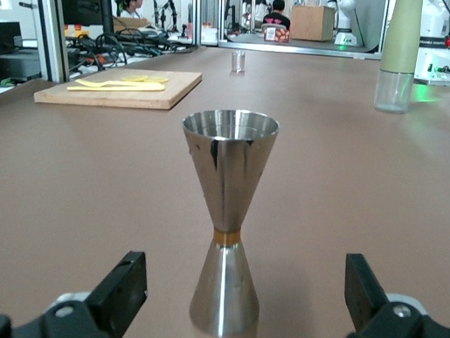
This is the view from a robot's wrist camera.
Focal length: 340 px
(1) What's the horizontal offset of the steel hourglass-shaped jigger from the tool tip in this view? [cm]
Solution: Left 0.6 cm.
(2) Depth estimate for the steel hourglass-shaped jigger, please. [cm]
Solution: About 14.5 cm.
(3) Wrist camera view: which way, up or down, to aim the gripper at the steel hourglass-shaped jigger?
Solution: Up.
